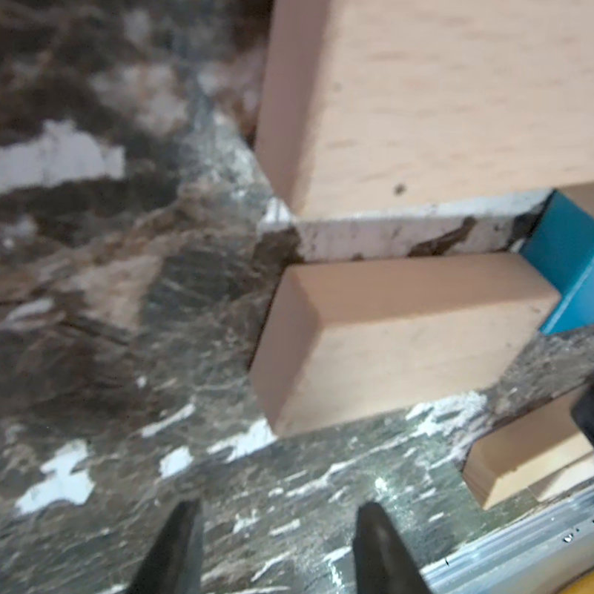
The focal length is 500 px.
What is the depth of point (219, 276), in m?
0.08
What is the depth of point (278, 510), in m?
0.15
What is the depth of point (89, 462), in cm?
9.9
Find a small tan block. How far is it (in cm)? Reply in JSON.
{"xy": [382, 337], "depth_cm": 8.6}
